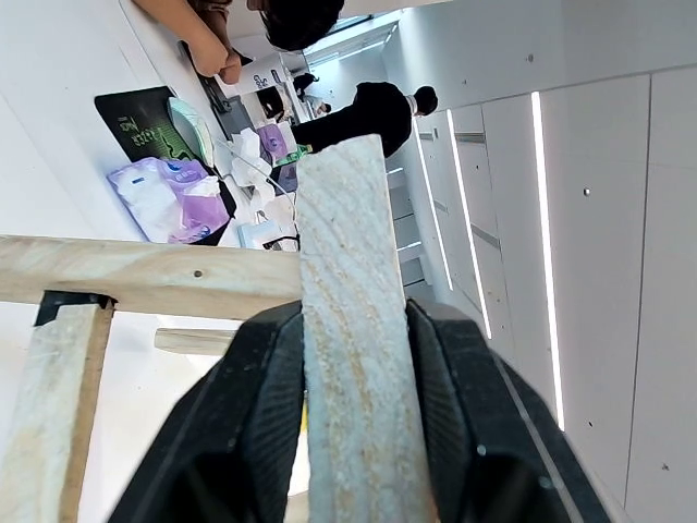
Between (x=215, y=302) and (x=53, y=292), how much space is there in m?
0.06

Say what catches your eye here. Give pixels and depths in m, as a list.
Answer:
- crossbar (153, 279): 0.116 m

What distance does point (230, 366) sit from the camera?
6.2 cm

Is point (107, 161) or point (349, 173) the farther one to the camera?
point (107, 161)

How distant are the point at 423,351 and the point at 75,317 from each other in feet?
0.41

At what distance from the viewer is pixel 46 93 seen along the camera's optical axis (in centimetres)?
29.5

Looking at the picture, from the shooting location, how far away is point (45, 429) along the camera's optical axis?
0.346 feet

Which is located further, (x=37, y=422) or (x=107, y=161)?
(x=107, y=161)

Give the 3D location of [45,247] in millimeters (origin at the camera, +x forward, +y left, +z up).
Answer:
(122, 115, 13)

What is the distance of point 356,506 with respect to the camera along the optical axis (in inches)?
2.66

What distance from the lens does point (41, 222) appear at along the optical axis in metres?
0.26

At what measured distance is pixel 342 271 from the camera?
3.33 inches

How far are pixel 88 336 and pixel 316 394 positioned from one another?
0.320 feet

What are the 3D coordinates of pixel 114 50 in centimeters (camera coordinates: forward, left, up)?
(42.2, 31.0, 30.0)

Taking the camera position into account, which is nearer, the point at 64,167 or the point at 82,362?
the point at 82,362

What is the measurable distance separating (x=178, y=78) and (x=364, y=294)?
2.293 ft

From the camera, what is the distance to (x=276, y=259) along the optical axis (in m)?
0.11

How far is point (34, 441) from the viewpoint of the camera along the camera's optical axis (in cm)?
10.4
